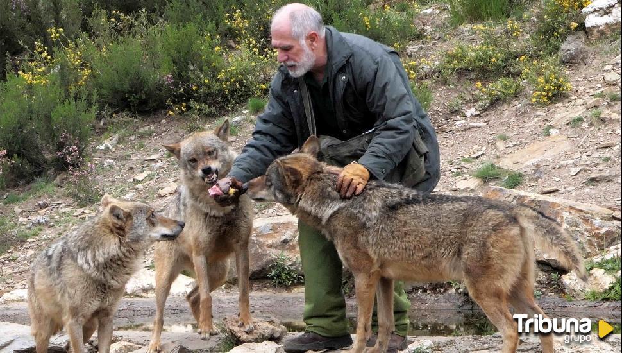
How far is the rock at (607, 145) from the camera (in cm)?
1912.5
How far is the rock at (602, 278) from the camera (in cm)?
1451.6
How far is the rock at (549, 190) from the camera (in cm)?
1831.2
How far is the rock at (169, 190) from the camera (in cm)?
2317.2
